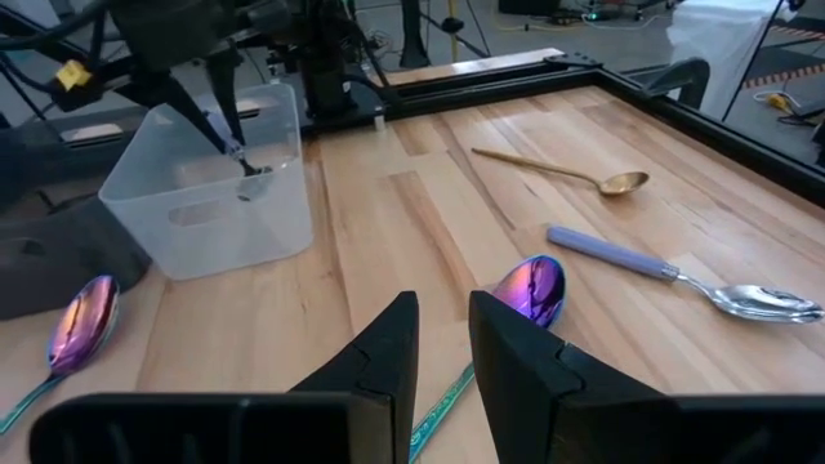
Input: If the camera fired its flash, would the iridescent purple spoon at x=531, y=289 catch more of that light than the gold spoon at x=624, y=184?
Output: Yes
Input: Nudging the iridescent purple spoon at x=531, y=289 sideways with fingers on its left side in the camera's view: away from the gripper or toward the gripper?
Output: Away from the gripper
